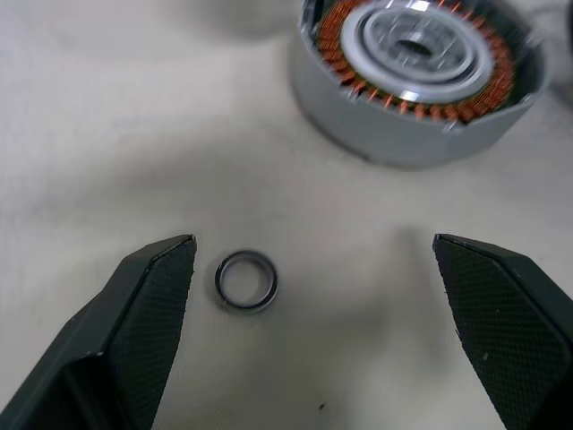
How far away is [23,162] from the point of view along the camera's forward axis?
0.406ft

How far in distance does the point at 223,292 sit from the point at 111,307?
45 mm

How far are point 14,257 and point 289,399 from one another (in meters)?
0.093

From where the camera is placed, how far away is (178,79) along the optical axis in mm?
148

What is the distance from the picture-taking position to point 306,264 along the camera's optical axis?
11.3cm

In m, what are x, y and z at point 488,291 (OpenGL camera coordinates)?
(0.044, -0.017, -0.077)

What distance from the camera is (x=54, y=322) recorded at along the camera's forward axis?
3.90 inches

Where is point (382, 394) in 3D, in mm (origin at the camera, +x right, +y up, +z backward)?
(26, -49, -95)

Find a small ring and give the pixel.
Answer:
[247, 280]

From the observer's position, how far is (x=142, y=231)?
0.114 m

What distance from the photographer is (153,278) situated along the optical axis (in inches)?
2.82

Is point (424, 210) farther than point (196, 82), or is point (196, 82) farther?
point (196, 82)

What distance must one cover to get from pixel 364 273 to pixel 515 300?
0.048m

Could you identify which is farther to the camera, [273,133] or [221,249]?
[273,133]

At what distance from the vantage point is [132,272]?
0.234 feet

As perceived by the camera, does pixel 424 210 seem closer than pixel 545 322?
No

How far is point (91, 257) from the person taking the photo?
0.357 feet

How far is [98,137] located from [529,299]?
0.140 metres
